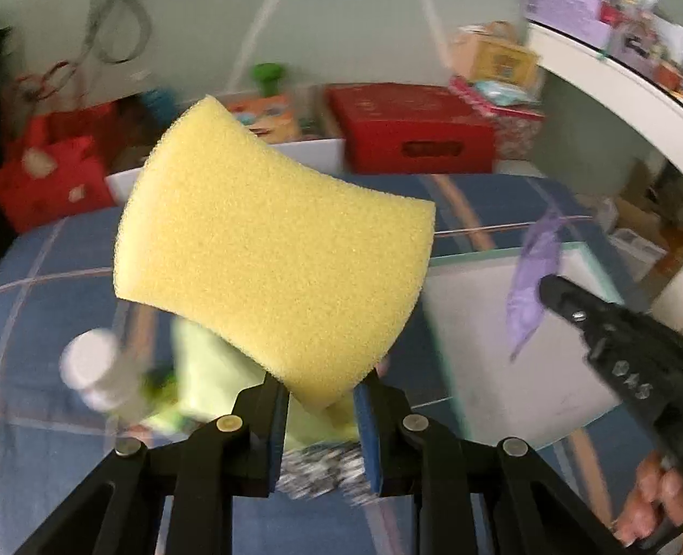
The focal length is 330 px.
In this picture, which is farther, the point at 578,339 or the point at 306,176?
the point at 578,339

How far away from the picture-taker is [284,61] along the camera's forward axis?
652mm

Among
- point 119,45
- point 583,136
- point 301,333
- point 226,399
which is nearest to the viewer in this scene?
point 301,333

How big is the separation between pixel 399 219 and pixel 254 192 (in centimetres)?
4.3

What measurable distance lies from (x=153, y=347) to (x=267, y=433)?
291 millimetres

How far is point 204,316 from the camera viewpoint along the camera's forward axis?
0.092 metres

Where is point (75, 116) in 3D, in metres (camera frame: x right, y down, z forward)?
(-0.501, -0.312, 0.426)

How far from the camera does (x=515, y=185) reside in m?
0.542

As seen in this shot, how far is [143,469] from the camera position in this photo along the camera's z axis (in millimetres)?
57

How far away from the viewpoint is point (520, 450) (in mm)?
65

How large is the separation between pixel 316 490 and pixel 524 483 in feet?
0.710

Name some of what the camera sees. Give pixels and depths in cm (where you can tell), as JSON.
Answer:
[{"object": "white bottle", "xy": [94, 372], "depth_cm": 18.7}, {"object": "yellow sponge", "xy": [273, 250], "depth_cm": 8.8}, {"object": "white shelf", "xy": [644, 104]}]

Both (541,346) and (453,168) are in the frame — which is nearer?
(541,346)

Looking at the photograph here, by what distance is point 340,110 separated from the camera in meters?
0.629

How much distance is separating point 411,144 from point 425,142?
0.032 metres

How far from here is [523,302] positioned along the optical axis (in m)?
0.186

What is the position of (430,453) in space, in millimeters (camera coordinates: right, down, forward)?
(21, 40, 67)

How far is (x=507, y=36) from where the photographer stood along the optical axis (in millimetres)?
620
